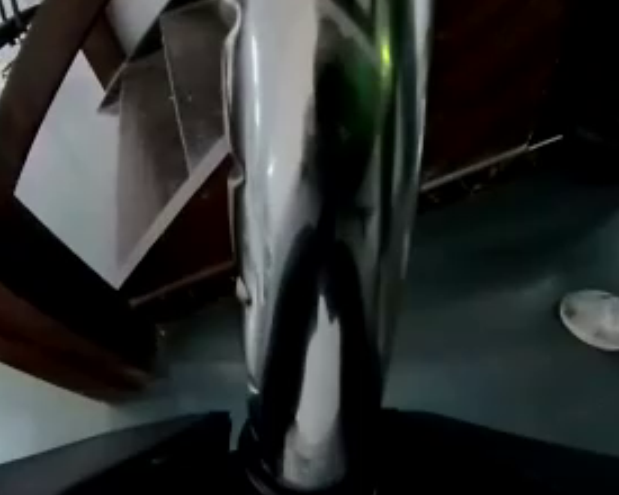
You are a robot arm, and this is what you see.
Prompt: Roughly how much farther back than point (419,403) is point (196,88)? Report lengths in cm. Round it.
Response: 16 cm.

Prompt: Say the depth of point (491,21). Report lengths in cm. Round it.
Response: 45 cm.

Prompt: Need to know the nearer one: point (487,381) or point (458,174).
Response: Point (487,381).

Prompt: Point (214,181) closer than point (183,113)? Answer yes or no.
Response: Yes.

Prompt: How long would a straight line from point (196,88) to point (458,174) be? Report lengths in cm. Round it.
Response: 62 cm.

